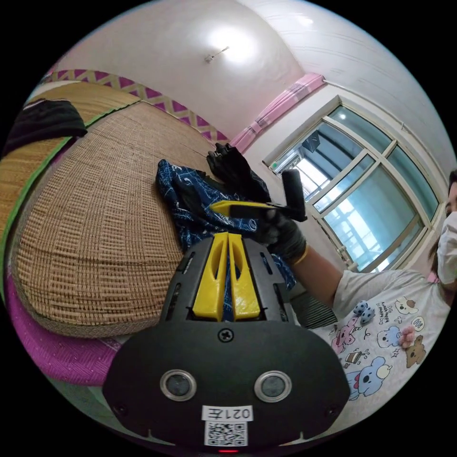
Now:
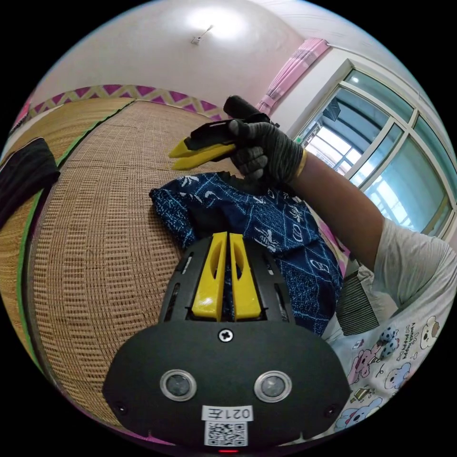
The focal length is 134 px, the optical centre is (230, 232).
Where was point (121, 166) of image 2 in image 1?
[130, 146]
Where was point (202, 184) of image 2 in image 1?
[183, 173]
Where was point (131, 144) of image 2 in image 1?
[137, 134]
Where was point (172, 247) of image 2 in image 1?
[155, 197]
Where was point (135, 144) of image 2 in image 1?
[140, 136]
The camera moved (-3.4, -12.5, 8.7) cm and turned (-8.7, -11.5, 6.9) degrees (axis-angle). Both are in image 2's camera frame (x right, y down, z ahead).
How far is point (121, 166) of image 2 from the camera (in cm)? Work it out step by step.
Match in image 1: (130, 146)
Lens distortion: too large to triangulate
Depth ≈ 22.5 cm
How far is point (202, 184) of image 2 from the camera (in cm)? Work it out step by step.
Match in image 1: (183, 173)
Lens distortion: too large to triangulate
Depth ≈ 30.5 cm
